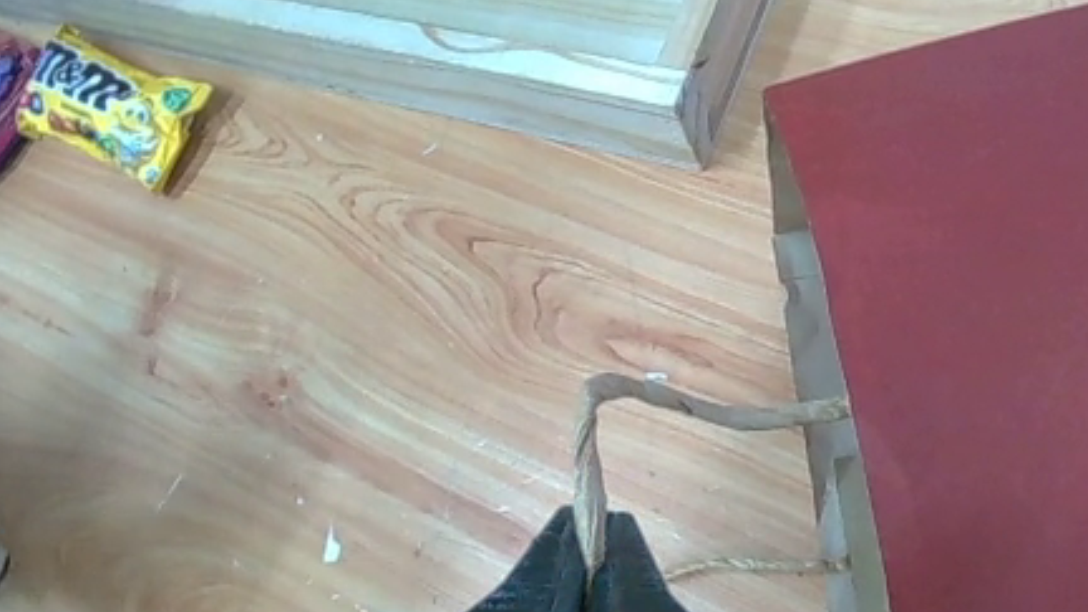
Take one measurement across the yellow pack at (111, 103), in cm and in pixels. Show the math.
Actual size ≈ 5.0 cm
Endpoints: (90, 153), (129, 65)
Apparent size = sqrt((129 - 90)^2 + (153 - 65)^2) = 96 px
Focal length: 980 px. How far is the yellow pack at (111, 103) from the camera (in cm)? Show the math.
Distance from the camera = focal length * actual size / apparent size = 980 * 5.0 / 96 = 51.0 cm
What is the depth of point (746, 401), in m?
0.389
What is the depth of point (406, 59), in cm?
42.4
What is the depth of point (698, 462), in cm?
38.8
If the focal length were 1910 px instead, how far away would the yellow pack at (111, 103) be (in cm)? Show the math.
Distance from the camera = focal length * actual size / apparent size = 1910 * 5.0 / 96 = 99.5 cm
